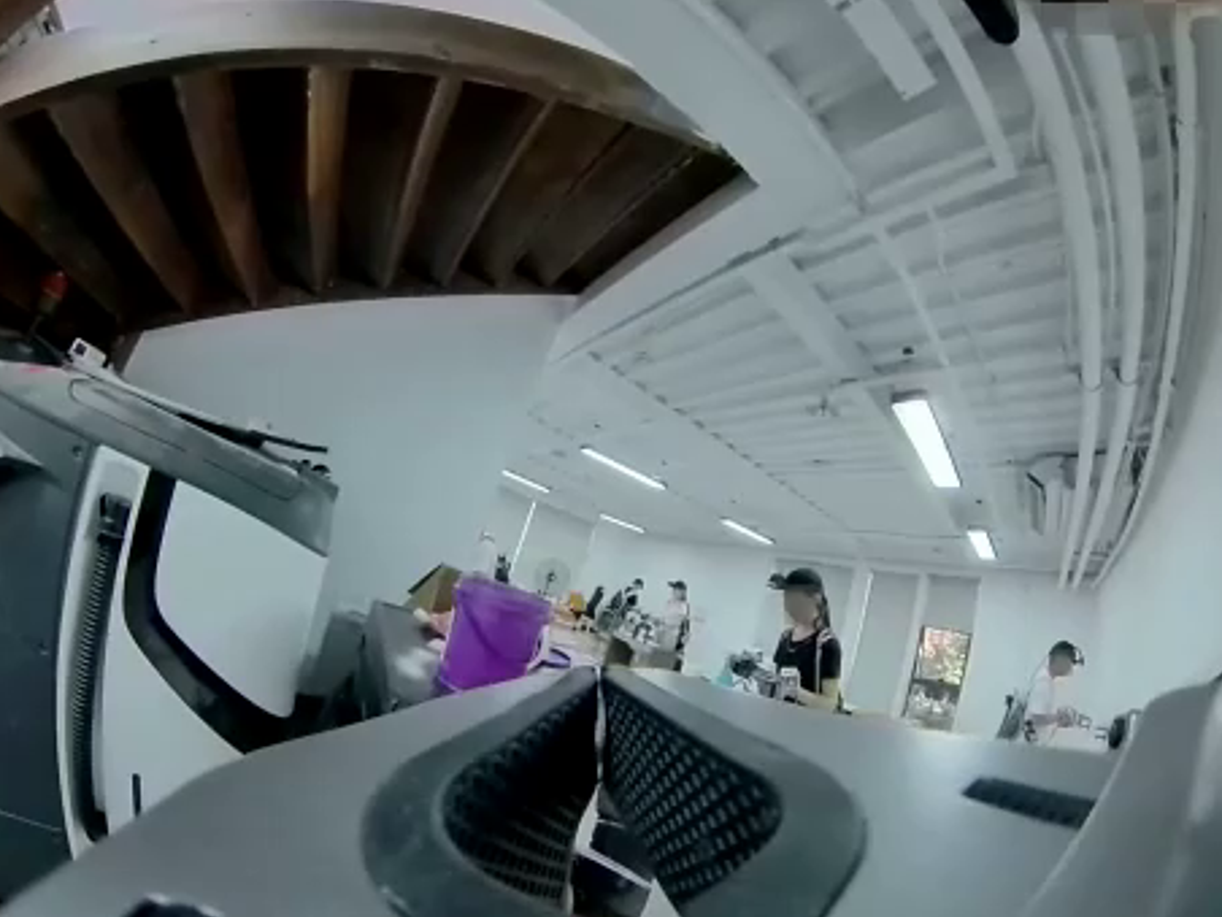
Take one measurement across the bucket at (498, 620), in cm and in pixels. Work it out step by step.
True span ≈ 14.7 cm
Edges: (450, 630), (543, 648)
Span in pixels = √((543 − 450)² + (648 − 630)²) = 95 px
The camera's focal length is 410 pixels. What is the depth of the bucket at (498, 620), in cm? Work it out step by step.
Depth = focal length × true span / span in pixels = 410 × 14.7 / 95 = 63.4 cm
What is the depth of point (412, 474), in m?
1.771
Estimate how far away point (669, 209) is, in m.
1.551
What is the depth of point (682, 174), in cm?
136.2
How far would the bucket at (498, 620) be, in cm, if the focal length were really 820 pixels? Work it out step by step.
Depth = focal length × true span / span in pixels = 820 × 14.7 / 95 = 126.9 cm
